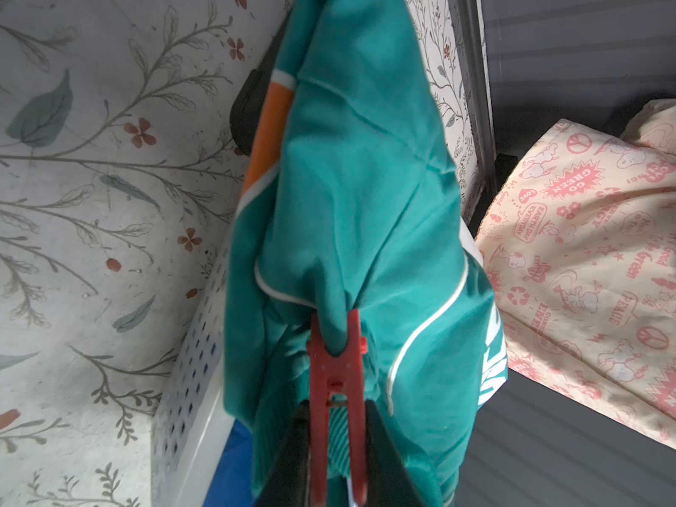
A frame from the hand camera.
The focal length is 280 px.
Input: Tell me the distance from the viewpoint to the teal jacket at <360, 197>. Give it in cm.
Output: It's roughly 9.0 cm from the lens.
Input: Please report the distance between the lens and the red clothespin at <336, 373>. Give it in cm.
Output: 8.2 cm.
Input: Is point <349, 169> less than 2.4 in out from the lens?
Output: No.
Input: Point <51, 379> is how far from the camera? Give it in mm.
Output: The camera is 148 mm from point <51, 379>.
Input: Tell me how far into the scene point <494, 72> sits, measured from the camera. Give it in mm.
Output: 522 mm, roughly.
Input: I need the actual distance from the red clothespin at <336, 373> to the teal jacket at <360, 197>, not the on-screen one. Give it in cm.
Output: Around 5.0 cm, point to point.
